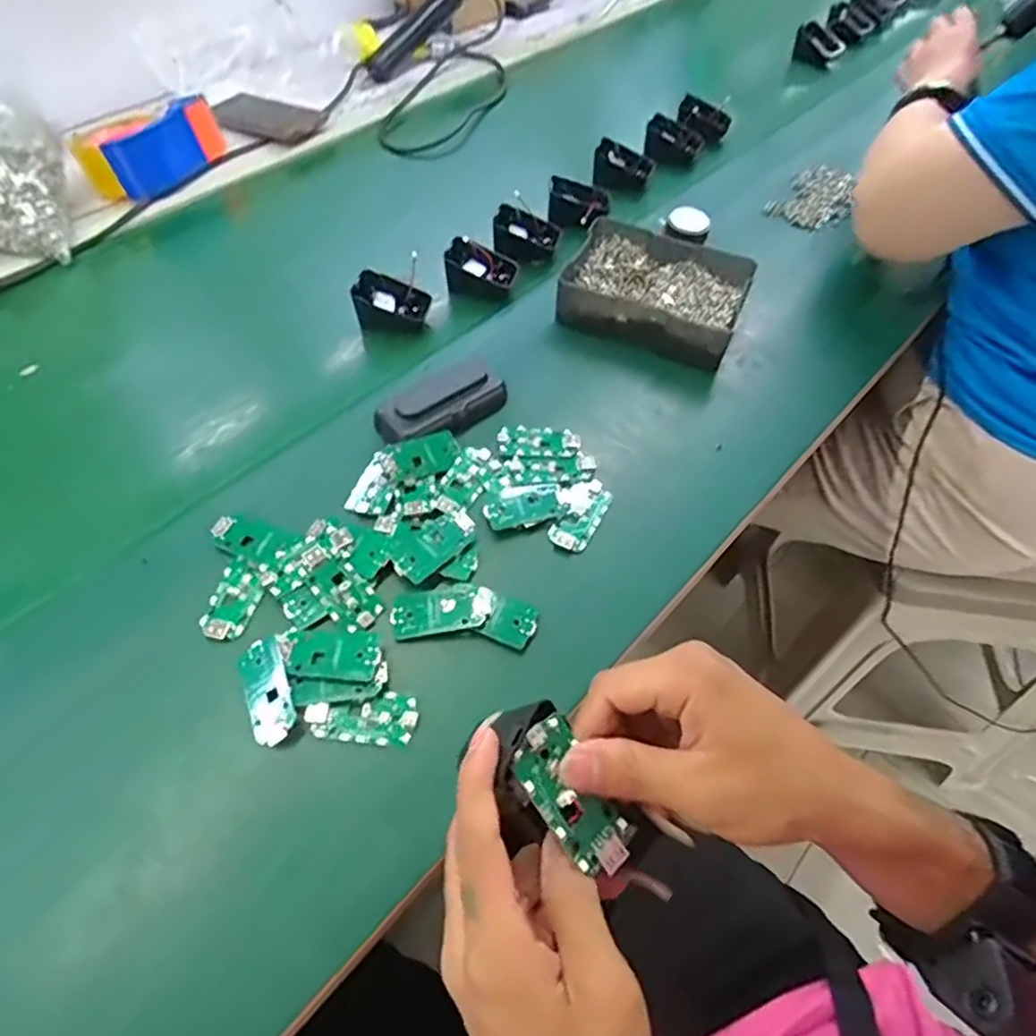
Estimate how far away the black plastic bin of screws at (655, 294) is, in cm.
60.4
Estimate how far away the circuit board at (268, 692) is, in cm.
38.9
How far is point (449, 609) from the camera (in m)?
0.42
